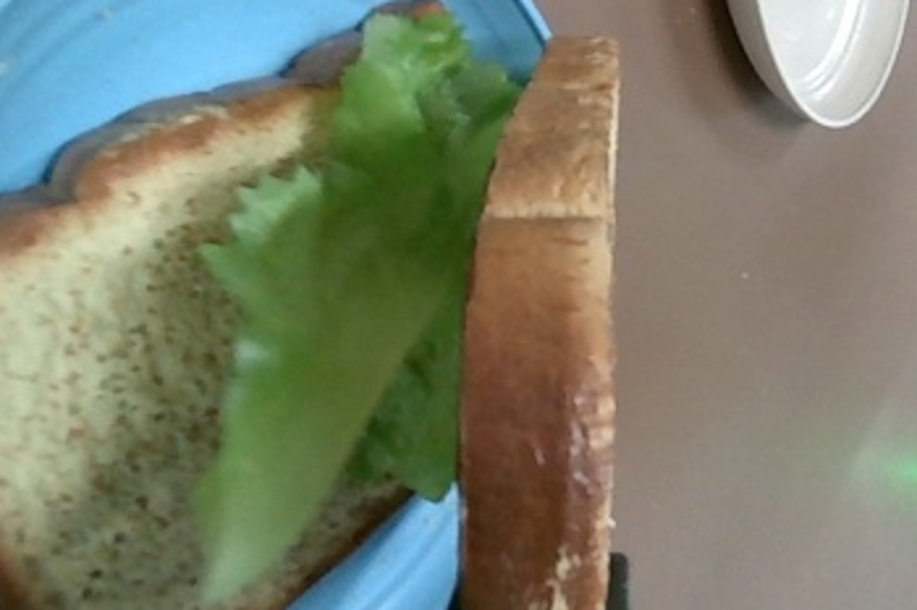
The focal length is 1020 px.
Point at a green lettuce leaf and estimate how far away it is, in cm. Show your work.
Location: (344, 257)
Endpoints: (298, 539), (386, 17)
Apparent size = √((386 - 298)² + (539 - 17)²) = 529 px
Real size ≈ 10.6 cm
Distance from the camera = focal length × real size / apparent size = 1020 × 10.6 / 529 = 20.4 cm
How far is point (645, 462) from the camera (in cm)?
40.3
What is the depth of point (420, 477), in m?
0.237
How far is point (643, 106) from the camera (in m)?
0.378
